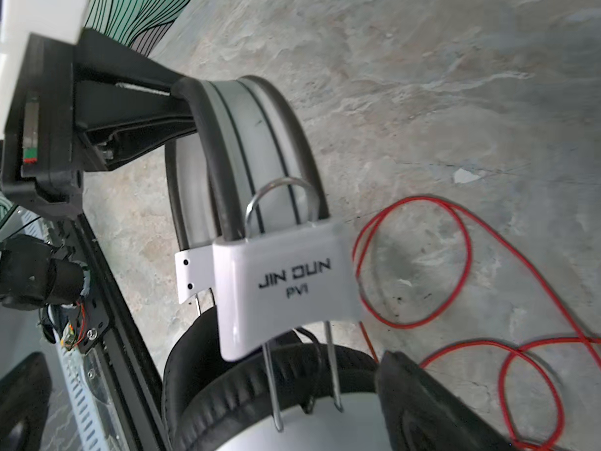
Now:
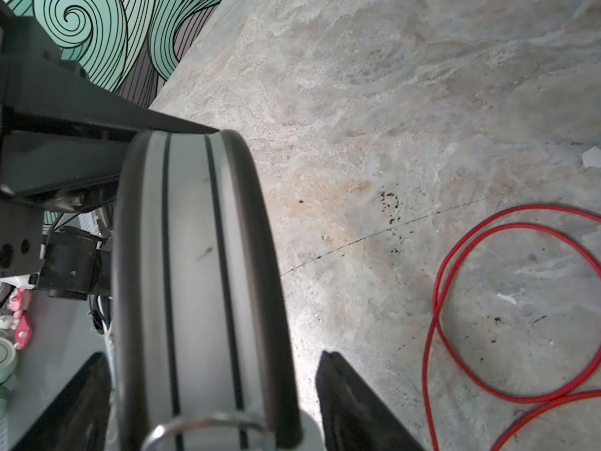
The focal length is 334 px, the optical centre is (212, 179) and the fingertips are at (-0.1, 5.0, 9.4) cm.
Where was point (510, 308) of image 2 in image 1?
[408, 289]
